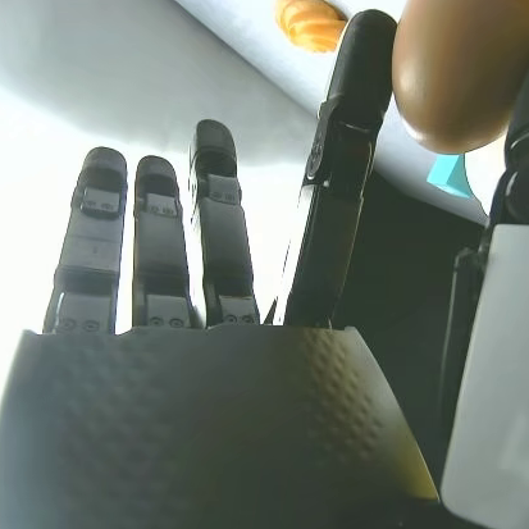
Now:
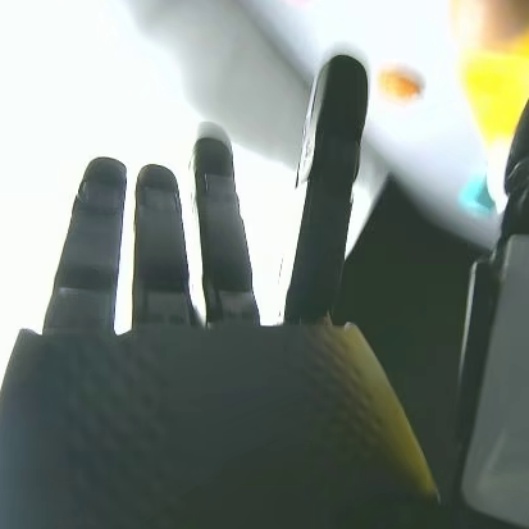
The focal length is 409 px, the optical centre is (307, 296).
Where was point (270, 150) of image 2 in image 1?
[161, 141]
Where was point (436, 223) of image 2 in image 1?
[411, 191]
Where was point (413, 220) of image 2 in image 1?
[383, 191]
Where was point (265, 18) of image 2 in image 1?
out of view
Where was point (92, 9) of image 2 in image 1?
out of view
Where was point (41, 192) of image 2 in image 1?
out of view
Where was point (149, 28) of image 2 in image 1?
out of view
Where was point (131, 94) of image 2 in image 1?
out of view
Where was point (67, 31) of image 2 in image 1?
out of view
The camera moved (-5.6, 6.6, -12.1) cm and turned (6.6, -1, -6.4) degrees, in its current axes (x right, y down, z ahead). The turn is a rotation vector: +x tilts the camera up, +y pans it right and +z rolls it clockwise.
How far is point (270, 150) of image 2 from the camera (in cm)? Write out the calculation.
Match in image 1: (161, 141)
Lens distortion: small
With the camera's turn undone = (161, 141) rotated by (-6.6, 1, 6.4) degrees = (189, 179)
Parallax in x = 189 - 270 = -81 px
Pixels from centre = 189 - 307 = -118 px
Depth = (focal length × move right - pixels from centre × move ahead) / parallax = (409 × (-5.6) - (-118) × (-12.1)) / (-81) = (-2290.4 - 1427.8) / (-81) = -3718.2 / (-81) = 45.9 cm
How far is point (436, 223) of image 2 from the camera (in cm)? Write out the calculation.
Match in image 1: (411, 191)
Lens distortion: small
With the camera's turn undone = (411, 191) rotated by (-6.6, 1, 6.4) degrees = (425, 252)
Parallax in y = 252 - 223 = 29 px
Pixels from centre = 252 - 296 = -44 px
Depth = (focal length × move down - pixels from centre × move ahead) / parallax = (409 × 6.6 - (-44) × (-12.1)) / 29 = (2699.4 - 532.4) / 29 = 2167 / 29 = 74.7 cm
